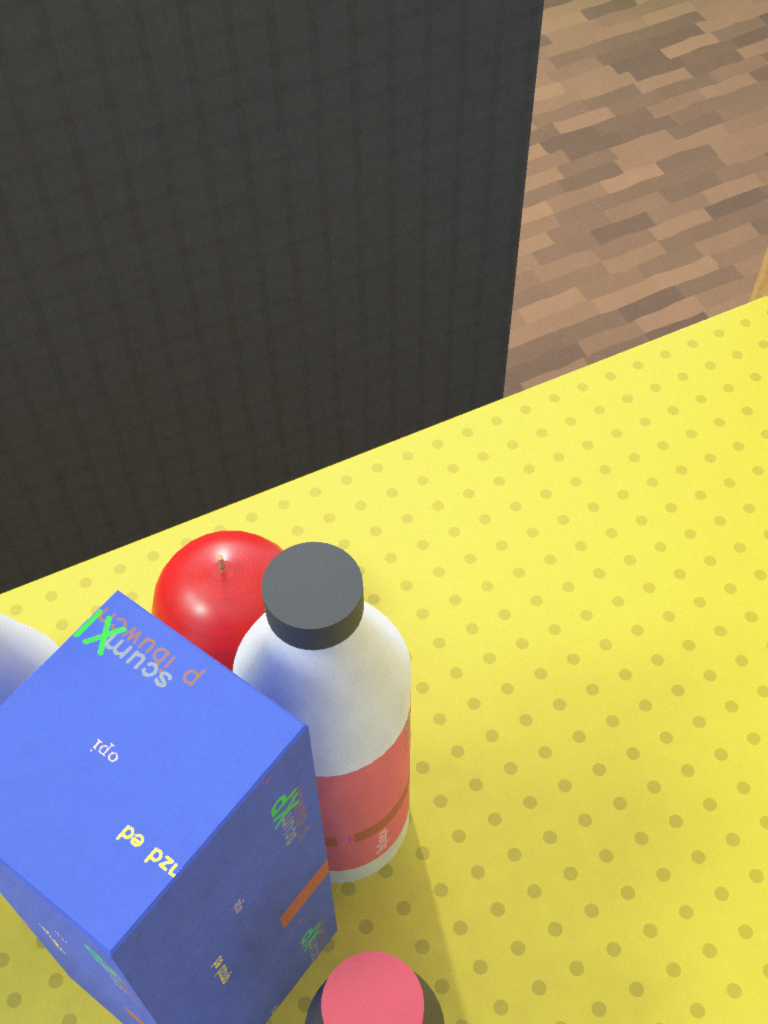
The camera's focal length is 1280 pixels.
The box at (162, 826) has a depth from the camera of 32.9 centimeters.
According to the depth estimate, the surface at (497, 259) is 101.6 centimeters from the camera.
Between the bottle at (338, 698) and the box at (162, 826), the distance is 8.3 centimeters.
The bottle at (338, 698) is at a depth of 39.7 centimeters.
